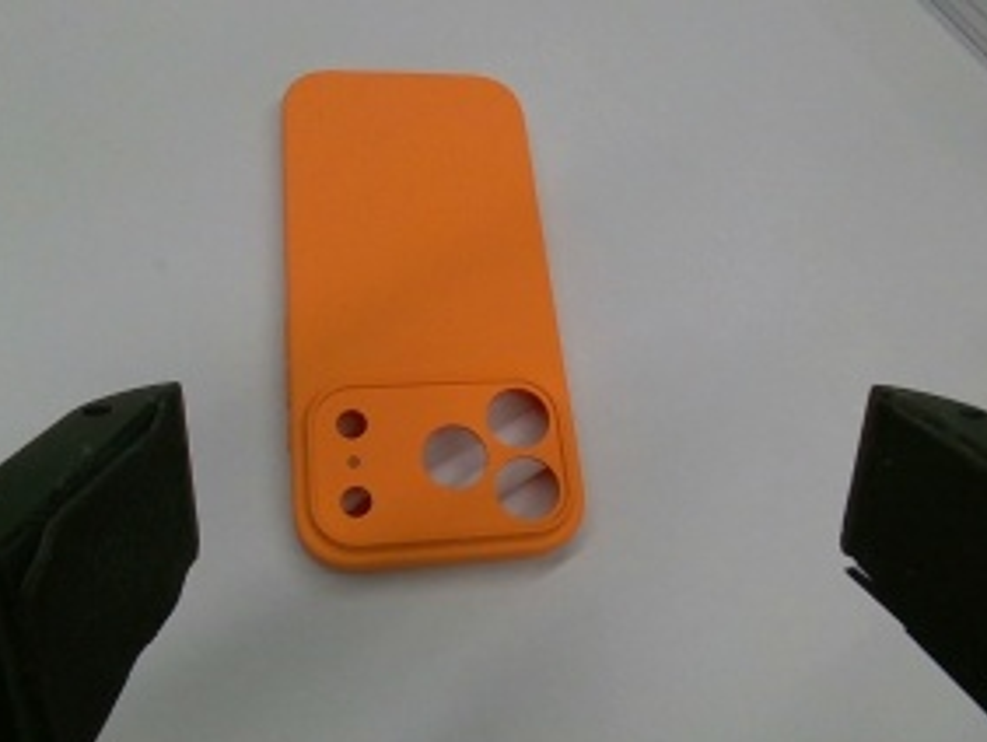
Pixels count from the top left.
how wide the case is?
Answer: ~7.5 centimetres.
